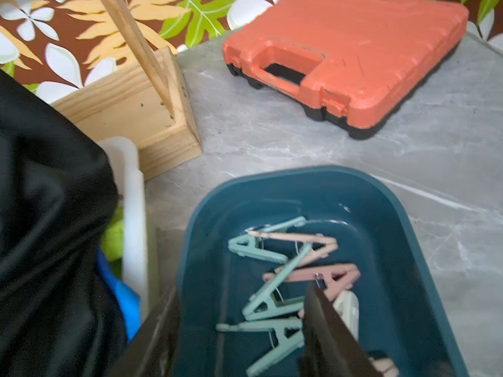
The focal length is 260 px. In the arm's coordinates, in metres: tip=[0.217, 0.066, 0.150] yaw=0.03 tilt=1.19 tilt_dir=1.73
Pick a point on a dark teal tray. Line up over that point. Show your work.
Dark teal tray: at (395, 217)
Going straight down, the gripper lands at: (295, 351)
Gap right in the image: about 0.084 m
Gap up in the image: about 0.065 m
Image right, in the arm's axes = (cos(yaw), sin(yaw)) = (cos(0.03), sin(0.03)) = (1.000, 0.030)
Image up, in the arm's axes = (-sin(yaw), cos(yaw)) = (-0.030, 1.000)
Move = gap right * image right + gap up * image up = 0.084 * (1.000, 0.030) + 0.065 * (-0.030, 1.000) = (0.082, 0.068) m
New position = tip + move = (0.217, 0.066) + (0.082, 0.068) = (0.299, 0.134) m
Distance to move = sqrt(0.082^2 + 0.068^2) = 0.107 m
Lined up already (within 0.02 m)? 0.107 >= 0.02, so no
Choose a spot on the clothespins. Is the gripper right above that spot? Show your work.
Clothespins: at (265, 298)
Going straight down, the gripper lands at: (295, 351)
Gap right in the image: about -0.019 m
Gap up in the image: about 0.034 m
Image right, in the arm's axes = (cos(yaw), sin(yaw)) = (cos(0.03), sin(0.03)) = (1.000, 0.030)
Image up, in the arm's axes = (-sin(yaw), cos(yaw)) = (-0.030, 1.000)
Move = gap right * image right + gap up * image up = -0.019 * (1.000, 0.030) + 0.034 * (-0.030, 1.000) = (-0.020, 0.033) m
New position = tip + move = (0.217, 0.066) + (-0.020, 0.033) = (0.197, 0.099) m
Distance to move = sqrt((-0.020)^2 + 0.033^2) = 0.039 m
Lined up (within 0.02 m)? 0.039 >= 0.02, so no
